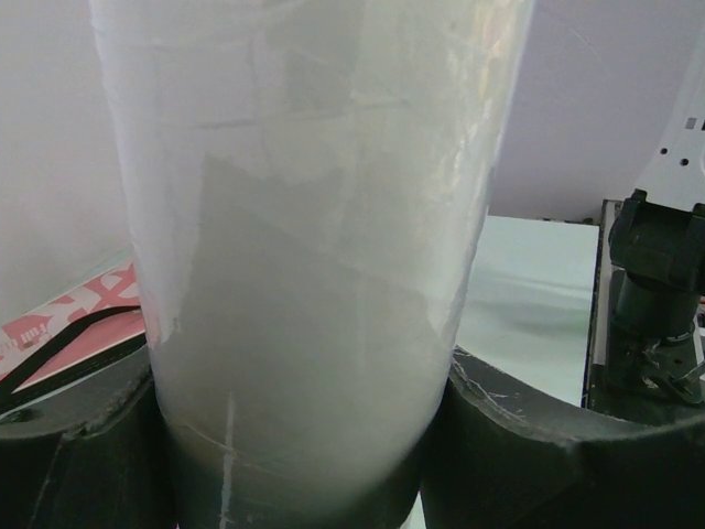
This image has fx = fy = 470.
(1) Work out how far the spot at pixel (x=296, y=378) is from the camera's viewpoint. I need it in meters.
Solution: Approximately 0.074 meters.
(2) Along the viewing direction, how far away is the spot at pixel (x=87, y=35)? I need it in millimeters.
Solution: It's 706 millimeters away.
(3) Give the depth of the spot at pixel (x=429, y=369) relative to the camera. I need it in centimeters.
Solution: It's roughly 8.6 centimeters from the lens.
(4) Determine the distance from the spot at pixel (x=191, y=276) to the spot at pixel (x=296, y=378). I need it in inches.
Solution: Estimated: 0.9 inches.
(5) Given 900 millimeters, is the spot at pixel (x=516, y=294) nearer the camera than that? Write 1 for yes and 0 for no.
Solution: 1
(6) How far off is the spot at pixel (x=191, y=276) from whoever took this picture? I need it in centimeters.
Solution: Estimated at 6.9 centimeters.
